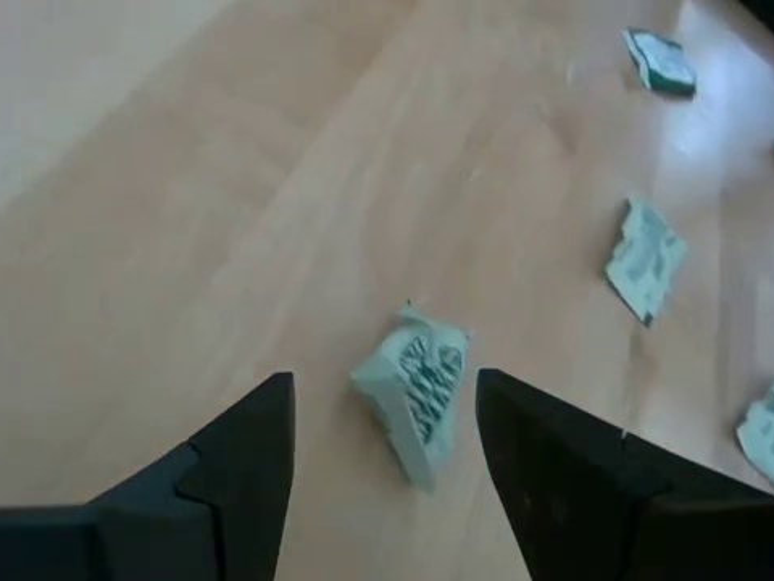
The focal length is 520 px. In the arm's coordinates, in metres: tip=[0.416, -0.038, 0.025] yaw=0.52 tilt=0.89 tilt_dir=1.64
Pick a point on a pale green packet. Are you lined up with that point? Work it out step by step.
Pale green packet: pixel (407, 378)
Going straight down, the gripper lands at: (321, 413)
Gap right in the image ≈ 0.015 m
Gap up in the image ≈ 0.006 m
Image right, in the arm's axes = (cos(yaw), sin(yaw)) = (cos(0.52), sin(0.52)) = (0.868, 0.497)
Image up, in the arm's axes = (-sin(yaw), cos(yaw)) = (-0.497, 0.868)
Move = gap right × image right + gap up × image up = 0.015 × (0.868, 0.497) + 0.006 × (-0.497, 0.868) = (0.010, 0.013) m
New position = tip + move = (0.416, -0.038) + (0.010, 0.013) = (0.426, -0.025) m
Length of the move = √(0.010² + 0.013²) = 0.016 m
Lined up (within 0.02 m)? 0.016 < 0.02, so yes
